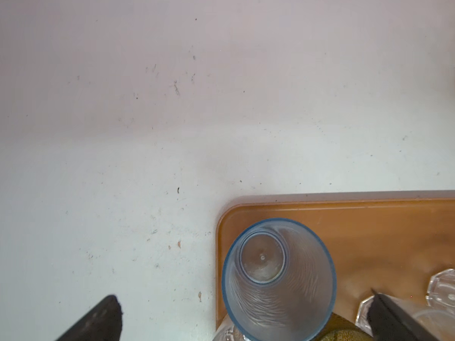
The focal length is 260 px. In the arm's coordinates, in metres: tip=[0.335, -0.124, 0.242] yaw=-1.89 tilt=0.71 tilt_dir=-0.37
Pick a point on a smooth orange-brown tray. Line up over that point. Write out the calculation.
Smooth orange-brown tray: at (393, 240)
Going straight down, the gripper lands at: (234, 257)
Offset right in the picture ≈ 0.204 m
Offset up in the picture ≈ 0.017 m
Picture right, in the arm's axes = (cos(yaw), sin(yaw)) = (cos(-1.89), sin(-1.89)) = (-0.314, -0.949)
Picture up, in the arm's axes = (-sin(yaw), cos(yaw)) = (0.949, -0.314)
Move = offset right * picture right + offset up * picture up = 0.204 * (-0.314, -0.949) + 0.017 * (0.949, -0.314) = (-0.048, -0.199) m
New position = tip + move = (0.335, -0.124) + (-0.048, -0.199) = (0.287, -0.323) m
Length of the move = sqrt((-0.048)^2 + (-0.199)^2) = 0.205 m
Lined up to begin with (within 0.02 m)? 0.205 >= 0.02, so no
